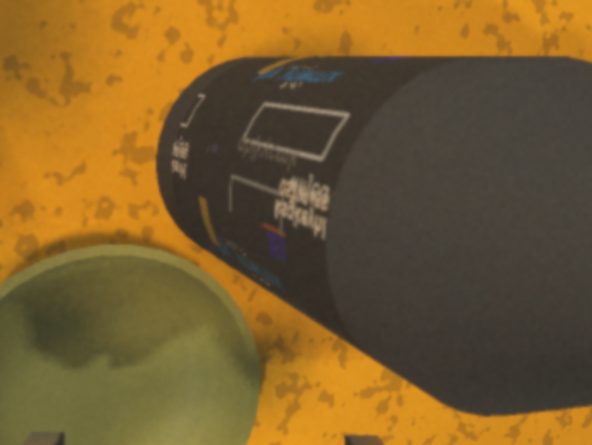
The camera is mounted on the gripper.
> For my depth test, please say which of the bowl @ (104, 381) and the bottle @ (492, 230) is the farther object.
The bowl.
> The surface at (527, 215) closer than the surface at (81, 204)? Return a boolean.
True
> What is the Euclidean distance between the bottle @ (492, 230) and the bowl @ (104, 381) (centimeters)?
15.0 centimetres.
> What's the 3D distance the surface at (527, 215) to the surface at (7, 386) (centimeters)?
16.1 centimetres.
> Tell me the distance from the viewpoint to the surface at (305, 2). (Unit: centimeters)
23.2 centimetres.
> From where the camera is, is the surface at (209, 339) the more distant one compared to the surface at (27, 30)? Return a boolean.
True
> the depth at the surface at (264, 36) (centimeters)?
22.7 centimetres.
